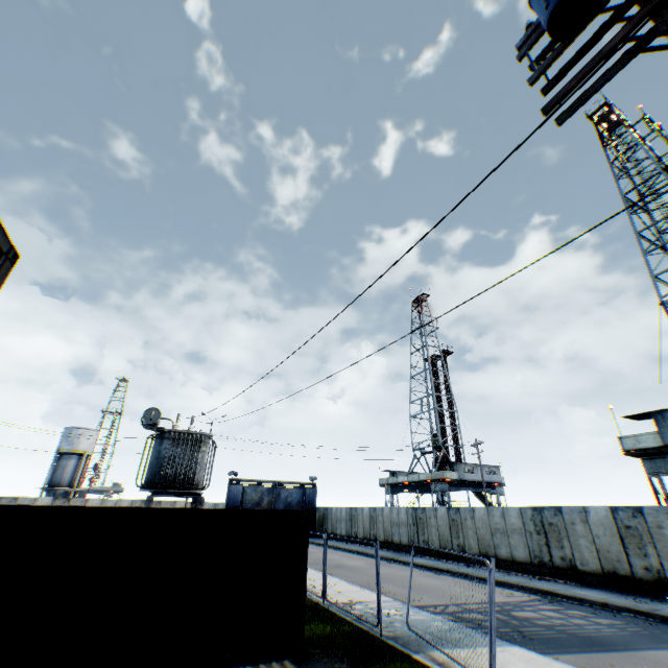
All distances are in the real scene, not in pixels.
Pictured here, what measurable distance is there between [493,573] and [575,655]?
454cm

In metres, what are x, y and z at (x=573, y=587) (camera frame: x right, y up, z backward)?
(11.30, -11.94, -15.75)

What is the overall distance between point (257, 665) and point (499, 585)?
49.2 feet

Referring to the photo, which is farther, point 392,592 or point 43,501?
point 43,501

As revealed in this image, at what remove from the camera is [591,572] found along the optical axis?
16203 millimetres

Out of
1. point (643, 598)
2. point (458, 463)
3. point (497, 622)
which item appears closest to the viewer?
point (497, 622)

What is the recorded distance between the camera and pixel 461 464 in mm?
38344

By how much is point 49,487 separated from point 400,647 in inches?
2044

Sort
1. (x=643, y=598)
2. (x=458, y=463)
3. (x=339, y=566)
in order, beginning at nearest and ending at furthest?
(x=643, y=598) < (x=339, y=566) < (x=458, y=463)

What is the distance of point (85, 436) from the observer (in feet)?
151

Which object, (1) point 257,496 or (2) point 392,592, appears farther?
(1) point 257,496

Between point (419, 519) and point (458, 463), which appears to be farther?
point (458, 463)

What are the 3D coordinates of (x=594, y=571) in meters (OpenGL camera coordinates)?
(12.56, -11.45, -16.11)

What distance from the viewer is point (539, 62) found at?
465cm

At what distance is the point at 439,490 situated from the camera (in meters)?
37.3

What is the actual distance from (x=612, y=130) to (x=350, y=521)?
4457 centimetres

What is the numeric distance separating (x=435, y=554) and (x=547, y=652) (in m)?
18.0

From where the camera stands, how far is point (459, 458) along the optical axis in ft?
148

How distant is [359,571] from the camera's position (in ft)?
65.6

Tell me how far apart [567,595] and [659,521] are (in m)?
5.12

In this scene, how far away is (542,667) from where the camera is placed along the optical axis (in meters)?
7.45

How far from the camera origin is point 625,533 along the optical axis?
15.4 m

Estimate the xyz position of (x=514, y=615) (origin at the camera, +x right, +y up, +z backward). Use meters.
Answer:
(6.45, -10.07, -11.96)
